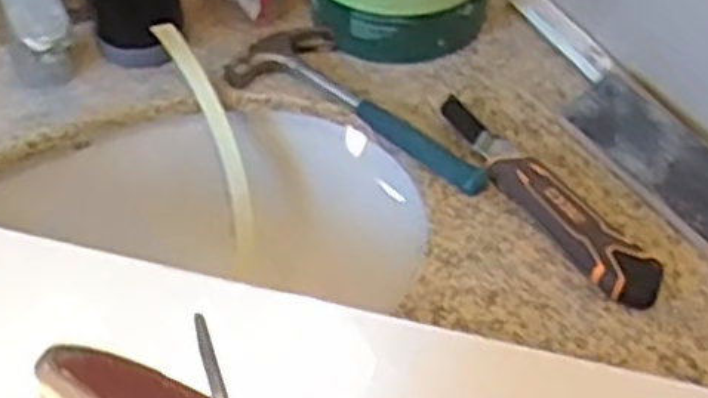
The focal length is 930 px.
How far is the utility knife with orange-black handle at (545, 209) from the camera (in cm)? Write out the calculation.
Edges: (441, 113), (659, 296)
Actual span: about 21.7 cm
Span in pixels = sqrt((659 - 441)^2 + (296 - 113)^2) = 285 px
Depth = focal length * actual span / span in pixels = 930 * 21.7 / 285 = 70.8 cm
